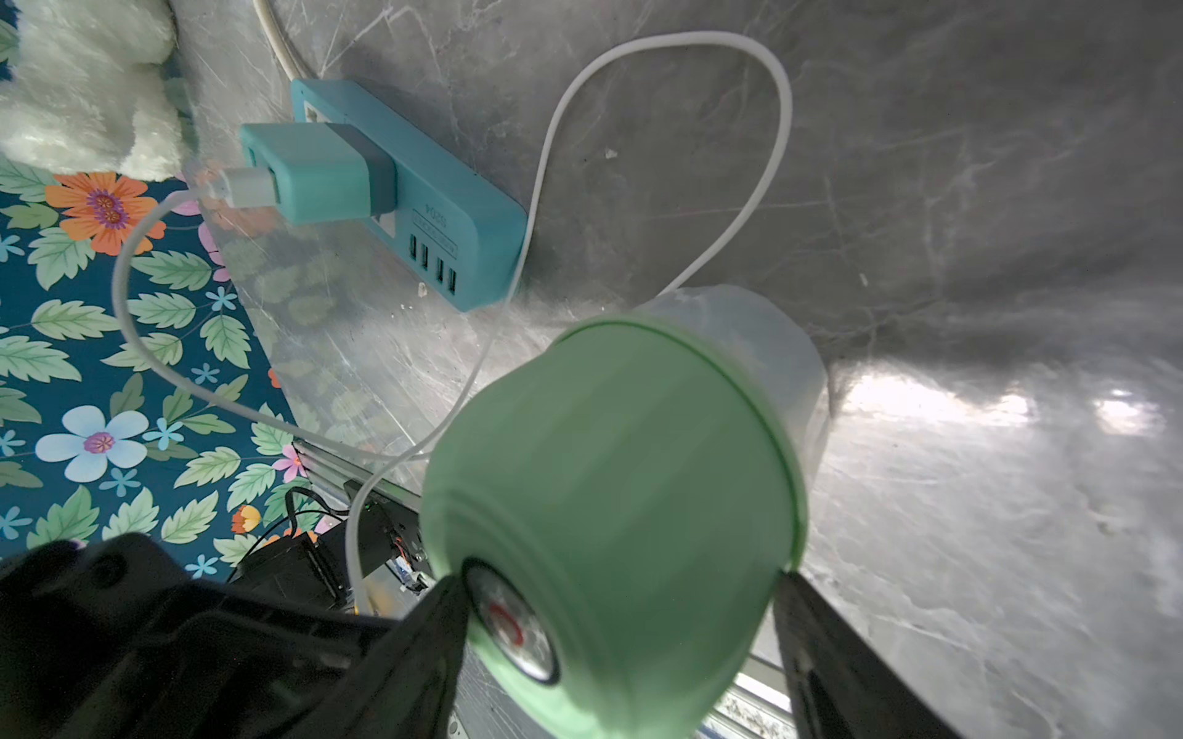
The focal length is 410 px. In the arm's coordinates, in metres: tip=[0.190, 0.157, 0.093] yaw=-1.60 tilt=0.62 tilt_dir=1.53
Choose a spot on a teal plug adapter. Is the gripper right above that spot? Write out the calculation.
Teal plug adapter: pixel (359, 165)
Going straight down, the gripper lands at: (613, 596)
Gap right in the picture ≈ -0.170 m
Gap up in the picture ≈ 0.078 m
Picture right, in the arm's axes = (cos(yaw), sin(yaw)) = (cos(-1.60), sin(-1.60)) = (-0.029, -1.000)
Picture up, in the arm's axes = (-sin(yaw), cos(yaw)) = (1.000, -0.029)
Move = gap right · picture right + gap up · picture up = -0.170 · (-0.029, -1.000) + 0.078 · (1.000, -0.029) = (0.083, 0.168) m
Goal = tip + move = (0.190, 0.157) + (0.083, 0.168) = (0.273, 0.325) m
Length of the move = √(0.083² + 0.168²) = 0.187 m
Lined up (within 0.02 m)? 0.187 ≥ 0.02, so no
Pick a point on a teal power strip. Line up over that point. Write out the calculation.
Teal power strip: pixel (453, 226)
Going straight down, the gripper lands at: (613, 596)
Gap right in the picture ≈ -0.129 m
Gap up in the picture ≈ 0.056 m
Picture right, in the arm's axes = (cos(yaw), sin(yaw)) = (cos(-1.60), sin(-1.60)) = (-0.029, -1.000)
Picture up, in the arm's axes = (-sin(yaw), cos(yaw)) = (1.000, -0.029)
Move = gap right · picture right + gap up · picture up = -0.129 · (-0.029, -1.000) + 0.056 · (1.000, -0.029) = (0.060, 0.127) m
Goal = tip + move = (0.190, 0.157) + (0.060, 0.127) = (0.250, 0.284) m
Length of the move = √(0.060² + 0.127²) = 0.140 m
Lined up before the move (within 0.02 m)? 0.140 ≥ 0.02, so no
